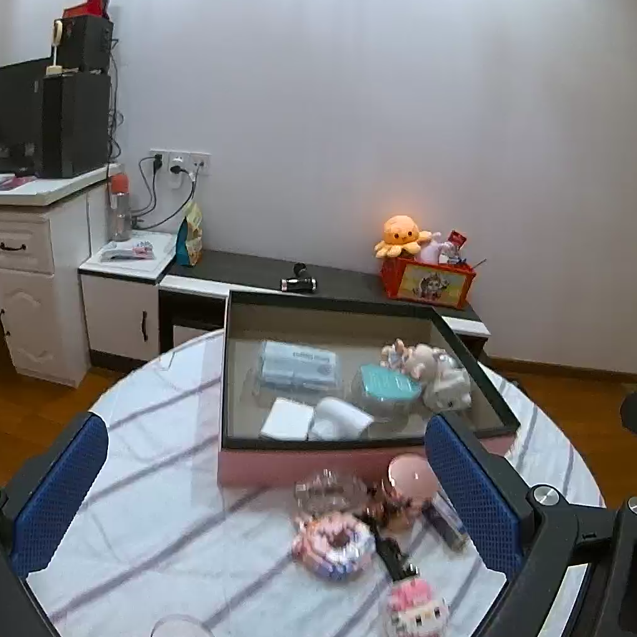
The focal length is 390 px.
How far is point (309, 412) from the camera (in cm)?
33.7
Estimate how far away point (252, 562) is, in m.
0.23
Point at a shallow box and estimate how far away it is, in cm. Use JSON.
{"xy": [366, 464], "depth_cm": 28.2}
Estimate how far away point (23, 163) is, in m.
1.23
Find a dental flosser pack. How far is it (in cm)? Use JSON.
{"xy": [297, 361], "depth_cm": 38.8}
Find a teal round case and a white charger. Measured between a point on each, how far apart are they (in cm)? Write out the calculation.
Teal round case: pixel (388, 383), depth ≈ 36.6 cm
White charger: pixel (288, 417), depth ≈ 32.9 cm
Offset in the image plane ≈ 10.5 cm
Depth offset = 36.6 - 32.9 = 3.7 cm
Total distance = sqrt(offset in the image plane^2 + depth offset^2) = sqrt(10.5^2 + 3.7^2) = 11.1 cm
